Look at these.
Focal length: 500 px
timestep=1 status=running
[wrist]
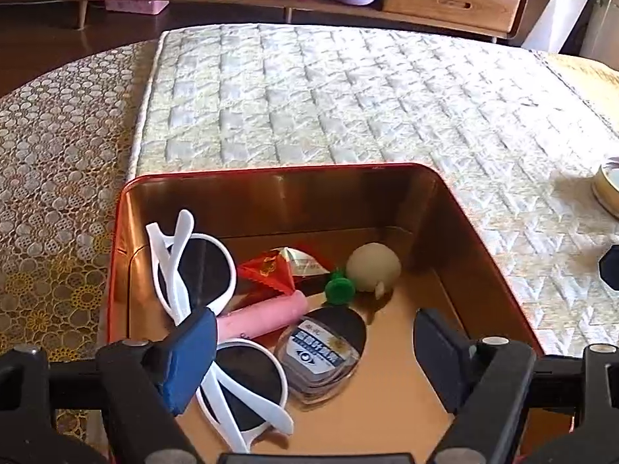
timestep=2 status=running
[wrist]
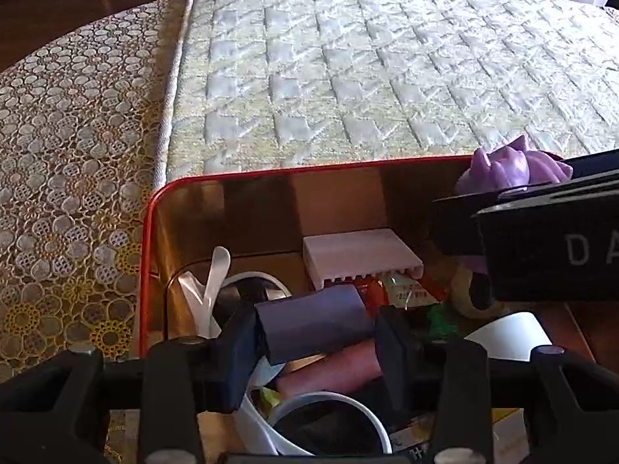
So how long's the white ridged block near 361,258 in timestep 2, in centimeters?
4.3 cm
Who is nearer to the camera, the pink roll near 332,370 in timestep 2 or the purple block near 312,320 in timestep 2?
the purple block
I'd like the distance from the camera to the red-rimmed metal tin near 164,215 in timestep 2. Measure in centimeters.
17.6 cm
